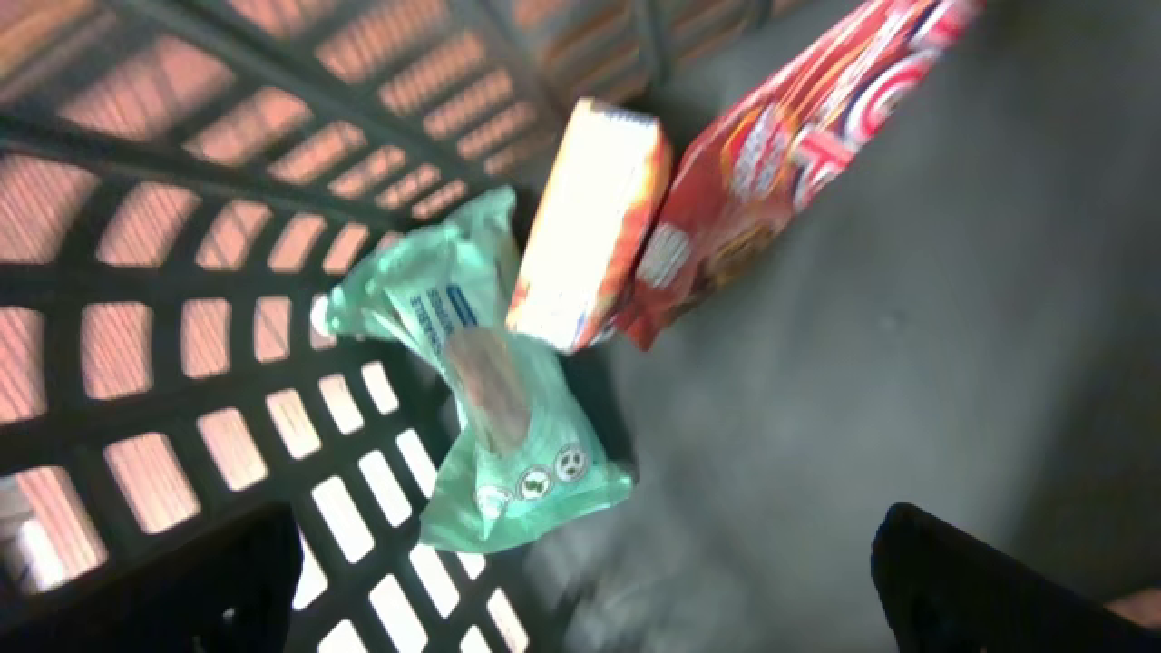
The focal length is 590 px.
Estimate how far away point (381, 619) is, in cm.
17.6
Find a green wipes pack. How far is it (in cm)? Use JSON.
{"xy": [530, 477], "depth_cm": 20.4}
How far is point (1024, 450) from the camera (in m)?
0.21
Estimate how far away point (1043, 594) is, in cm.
6.4
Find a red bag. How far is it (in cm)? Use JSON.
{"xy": [775, 147], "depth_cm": 18.8}
